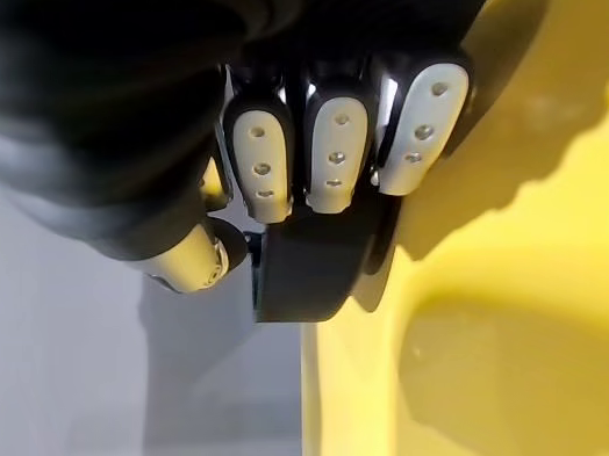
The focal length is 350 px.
Q: I need to know which is nearer the camera, the surface at (171, 196) or the surface at (392, 260).
A: surface at (171, 196)
Q: distance from the surface at (299, 21) to the surface at (589, 404) (centimetres)? Digits only.
A: 12.0
Q: the depth at the surface at (550, 340) (centimetres)? Digits only.
A: 10.5
Q: what is distance of the surface at (302, 304) to the camera
Measure in centimetres. Digits only.
A: 17.2
